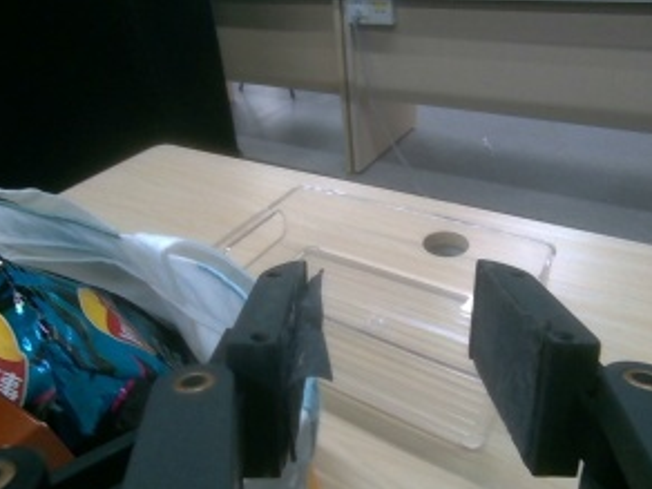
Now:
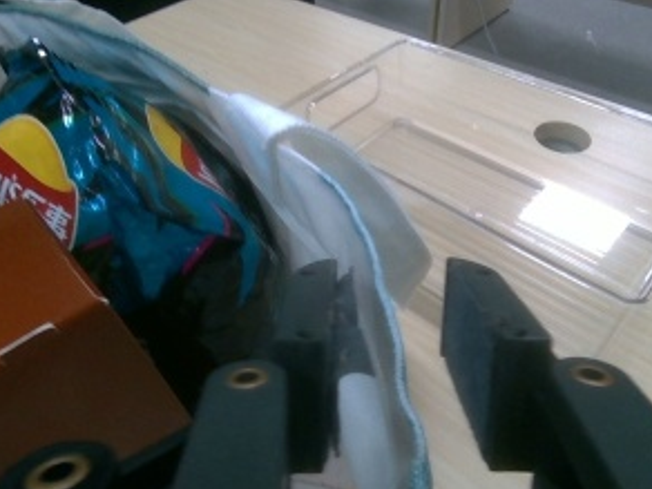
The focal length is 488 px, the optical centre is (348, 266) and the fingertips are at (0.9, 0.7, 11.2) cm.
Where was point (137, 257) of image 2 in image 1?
[75, 404]
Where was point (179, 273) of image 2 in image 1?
[109, 411]
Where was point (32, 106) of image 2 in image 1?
out of view
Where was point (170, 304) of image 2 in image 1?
[104, 437]
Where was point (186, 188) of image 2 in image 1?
[110, 348]
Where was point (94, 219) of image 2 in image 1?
[41, 379]
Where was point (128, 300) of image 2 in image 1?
[70, 437]
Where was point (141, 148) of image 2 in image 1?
[74, 324]
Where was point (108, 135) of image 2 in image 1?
[49, 321]
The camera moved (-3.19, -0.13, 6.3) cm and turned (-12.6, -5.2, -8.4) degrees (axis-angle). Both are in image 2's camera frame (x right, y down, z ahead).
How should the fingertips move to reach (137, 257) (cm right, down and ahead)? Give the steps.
Same point in image 1: (75, 404)
Lens distortion: small
Without the rotation = (75, 404) rotated by (12.6, 5.2, 8.4) degrees = (129, 255)
Disparity in x = 129 - 137 = -8 px, too small to triangulate
Depth ≈ 17.3 cm
Right of the camera = (x - centre x) × depth / focal length = (137 - 348) × 17.3 / 488 = -7.5 cm
Down from the camera = (y - centre y) × depth / focal length = (257 - 266) × 17.3 / 488 = -0.3 cm
From the fingertips = (right, down, depth) - fingertips = (-7.5, -0.3, 17.3) - (0.9, 0.7, 11.2) = (-8.4, -1.0, 6.1) cm
Between the fingers? no
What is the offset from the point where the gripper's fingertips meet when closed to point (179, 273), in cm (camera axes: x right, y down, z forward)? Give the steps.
Same point in image 1: (109, 411)
Lens distortion: small, but the point shifts too little to triangulate reliably
Depth ≈ 17.6 cm
Right of the camera = (x - centre x) × depth / focal length = (179 - 348) × 17.6 / 488 = -6.1 cm
Down from the camera = (y - centre y) × depth / focal length = (273 - 266) × 17.6 / 488 = 0.3 cm
From the fingertips = (right, down, depth) - fingertips = (-6.1, 0.3, 17.6) - (0.9, 0.7, 11.2) = (-7.0, -0.4, 6.4) cm
Between the fingers? no
